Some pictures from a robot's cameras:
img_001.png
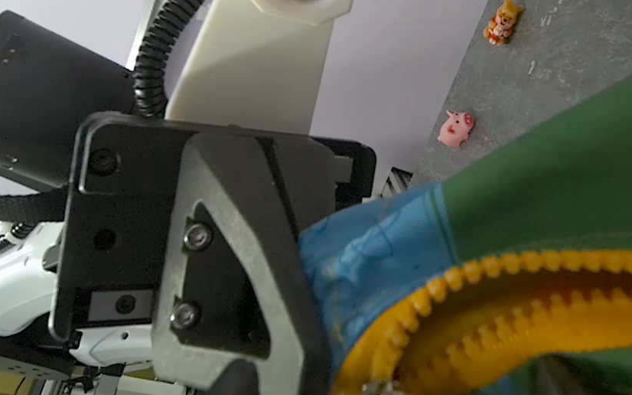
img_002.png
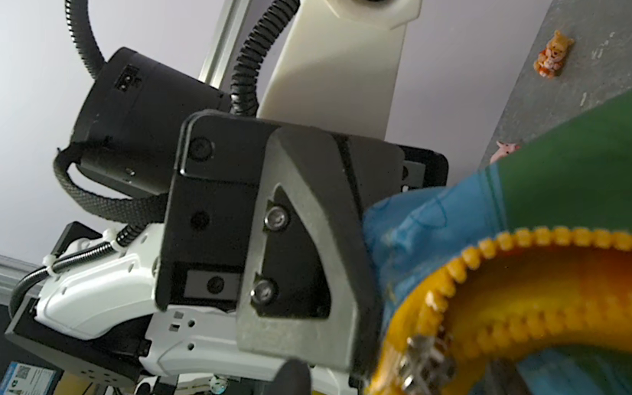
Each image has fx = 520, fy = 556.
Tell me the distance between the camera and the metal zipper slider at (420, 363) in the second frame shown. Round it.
10 cm.
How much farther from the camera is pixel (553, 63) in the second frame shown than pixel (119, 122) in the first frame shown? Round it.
38 cm.
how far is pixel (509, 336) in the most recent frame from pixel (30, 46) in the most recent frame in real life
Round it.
75 cm.
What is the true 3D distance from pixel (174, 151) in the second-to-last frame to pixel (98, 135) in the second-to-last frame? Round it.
2 cm.
